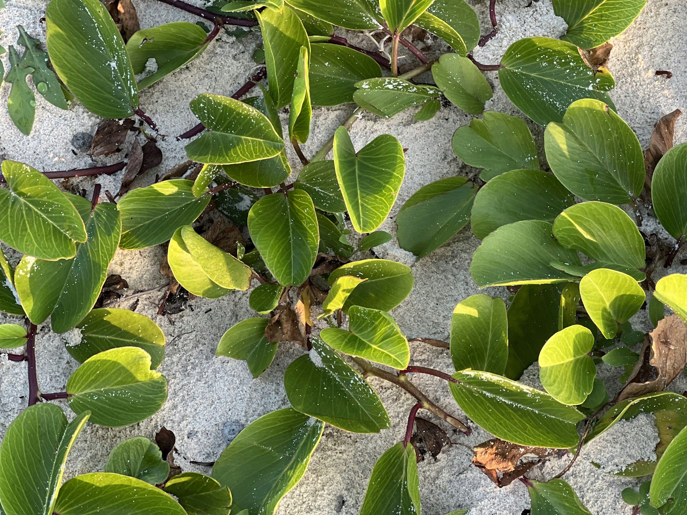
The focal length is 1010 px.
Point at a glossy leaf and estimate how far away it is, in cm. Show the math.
Location: (333, 391)
Opposite edges: (292, 362), (387, 428)
Apparent size = √((387 − 292)² + (428 − 362)²) = 116 px
Real size ≈ 5.9 cm
Distance from the camera = focal length × real size ÷ apparent size = 1010 × 5.9 ÷ 116 = 51.4 cm
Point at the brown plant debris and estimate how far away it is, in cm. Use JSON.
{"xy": [662, 359], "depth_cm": 49.2}
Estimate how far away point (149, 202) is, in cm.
52.1
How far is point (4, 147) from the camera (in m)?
0.556
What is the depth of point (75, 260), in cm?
51.6
